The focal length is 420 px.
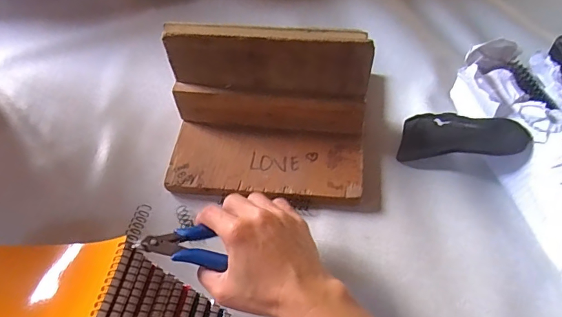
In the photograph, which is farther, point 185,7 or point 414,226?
point 185,7

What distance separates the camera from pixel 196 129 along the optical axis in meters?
0.48

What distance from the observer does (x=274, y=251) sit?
318 millimetres

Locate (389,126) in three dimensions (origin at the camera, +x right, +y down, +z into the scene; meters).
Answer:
(0.127, -0.037, 0.487)

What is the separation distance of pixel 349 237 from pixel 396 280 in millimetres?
59

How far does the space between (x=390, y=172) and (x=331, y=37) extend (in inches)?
6.16

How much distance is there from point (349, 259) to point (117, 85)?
1.230 feet

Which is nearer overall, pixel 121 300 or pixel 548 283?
pixel 121 300

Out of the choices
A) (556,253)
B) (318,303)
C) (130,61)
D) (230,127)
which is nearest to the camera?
(318,303)

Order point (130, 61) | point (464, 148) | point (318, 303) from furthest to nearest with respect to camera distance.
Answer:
point (130, 61)
point (464, 148)
point (318, 303)

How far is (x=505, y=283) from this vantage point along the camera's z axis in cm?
37.6

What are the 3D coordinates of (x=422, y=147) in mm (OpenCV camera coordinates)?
(153, -12, 453)

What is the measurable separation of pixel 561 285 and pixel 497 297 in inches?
2.19

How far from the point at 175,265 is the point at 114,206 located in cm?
12.8

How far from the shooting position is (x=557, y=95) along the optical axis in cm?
42.8

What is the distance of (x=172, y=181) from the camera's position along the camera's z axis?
0.44 meters

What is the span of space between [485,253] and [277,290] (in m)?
0.21

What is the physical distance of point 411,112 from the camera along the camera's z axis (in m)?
0.49

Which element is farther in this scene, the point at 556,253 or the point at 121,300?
the point at 556,253

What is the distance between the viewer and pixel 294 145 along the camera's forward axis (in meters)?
0.46

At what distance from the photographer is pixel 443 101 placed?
1.612 ft

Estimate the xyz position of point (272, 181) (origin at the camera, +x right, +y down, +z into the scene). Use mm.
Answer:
(-8, 24, 435)

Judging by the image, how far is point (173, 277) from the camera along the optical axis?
359mm
